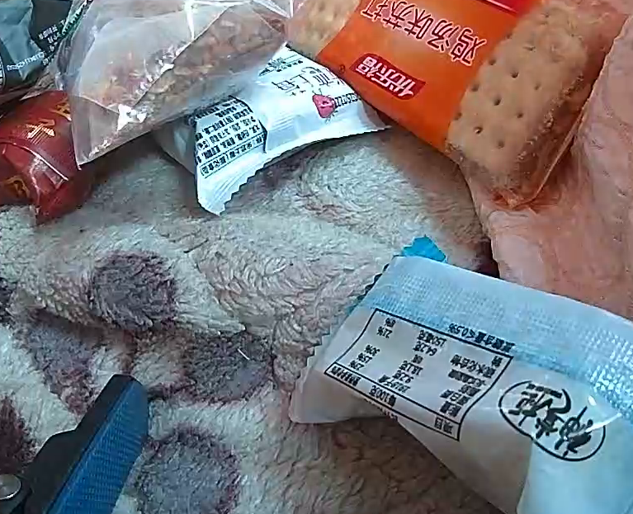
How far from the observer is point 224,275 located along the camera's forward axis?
11.7cm

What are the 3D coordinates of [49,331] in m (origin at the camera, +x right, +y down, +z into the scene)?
(-0.071, 0.020, 0.122)

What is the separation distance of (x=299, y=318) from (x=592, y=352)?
0.067 meters

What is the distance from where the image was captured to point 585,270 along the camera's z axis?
10.2cm

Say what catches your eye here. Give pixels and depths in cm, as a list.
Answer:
- glossy white-and-blue pouch [517,422]: 6.4 cm

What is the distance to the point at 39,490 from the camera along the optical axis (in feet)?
0.226

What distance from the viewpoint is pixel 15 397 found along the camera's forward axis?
0.362 feet

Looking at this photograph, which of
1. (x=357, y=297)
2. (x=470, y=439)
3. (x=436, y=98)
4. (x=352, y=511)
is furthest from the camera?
(x=436, y=98)

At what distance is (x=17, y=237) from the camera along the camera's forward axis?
0.412ft

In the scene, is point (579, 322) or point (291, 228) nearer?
point (579, 322)

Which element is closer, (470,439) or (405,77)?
(470,439)

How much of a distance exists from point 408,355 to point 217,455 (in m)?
0.049

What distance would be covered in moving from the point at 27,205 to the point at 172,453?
88mm

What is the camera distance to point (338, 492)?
0.097m

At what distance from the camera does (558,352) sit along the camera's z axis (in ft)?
0.221

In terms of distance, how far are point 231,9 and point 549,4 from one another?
84mm

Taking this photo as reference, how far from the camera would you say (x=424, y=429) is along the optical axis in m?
0.073

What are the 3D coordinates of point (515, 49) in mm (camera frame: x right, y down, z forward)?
(54, -56, 122)
